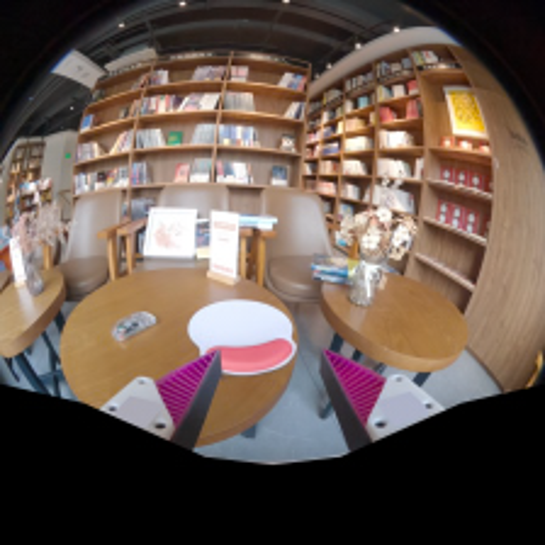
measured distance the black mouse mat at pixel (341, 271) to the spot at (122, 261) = not in this picture
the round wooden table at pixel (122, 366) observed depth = 28.9 centimeters
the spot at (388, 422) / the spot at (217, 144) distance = 218.3 centimeters
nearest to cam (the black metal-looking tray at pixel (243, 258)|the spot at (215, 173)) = not in this picture
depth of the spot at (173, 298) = 54.0 centimeters
